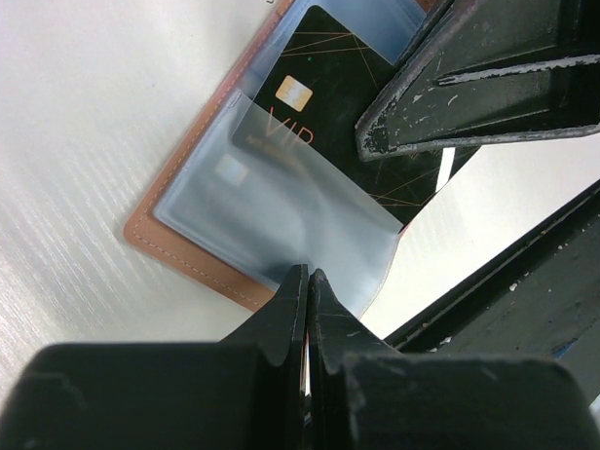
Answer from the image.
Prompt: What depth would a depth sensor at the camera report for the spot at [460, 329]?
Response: 20.4cm

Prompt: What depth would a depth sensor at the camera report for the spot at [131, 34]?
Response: 12.8cm

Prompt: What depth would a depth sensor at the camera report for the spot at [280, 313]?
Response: 9.6cm

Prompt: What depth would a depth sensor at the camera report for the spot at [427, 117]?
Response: 13.4cm

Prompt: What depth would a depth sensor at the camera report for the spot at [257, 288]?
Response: 15.1cm

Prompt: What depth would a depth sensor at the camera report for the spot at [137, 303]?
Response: 13.7cm

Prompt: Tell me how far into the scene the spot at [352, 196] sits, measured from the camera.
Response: 15.4cm

